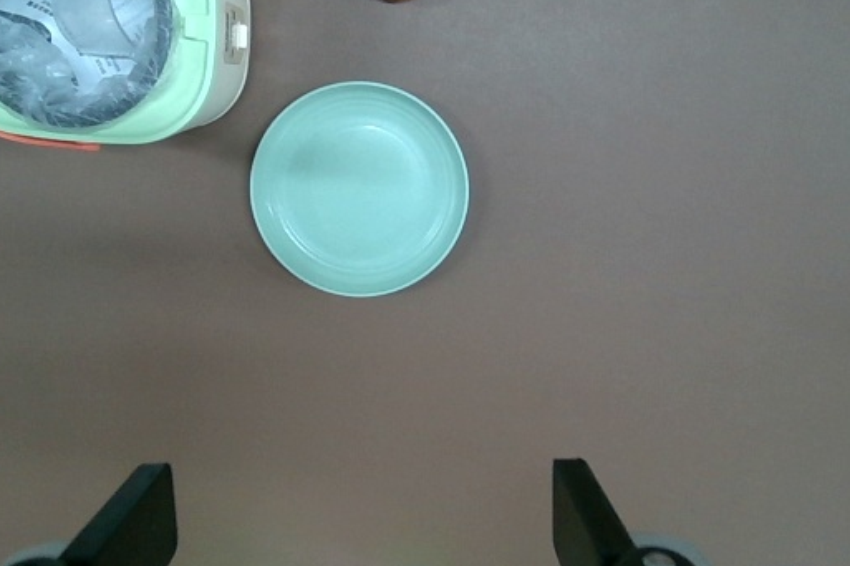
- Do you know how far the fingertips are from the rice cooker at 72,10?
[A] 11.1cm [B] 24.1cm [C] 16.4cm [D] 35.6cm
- [D]
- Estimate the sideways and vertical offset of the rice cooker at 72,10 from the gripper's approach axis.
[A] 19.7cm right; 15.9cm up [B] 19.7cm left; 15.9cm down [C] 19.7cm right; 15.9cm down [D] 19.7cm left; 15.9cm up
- [D]
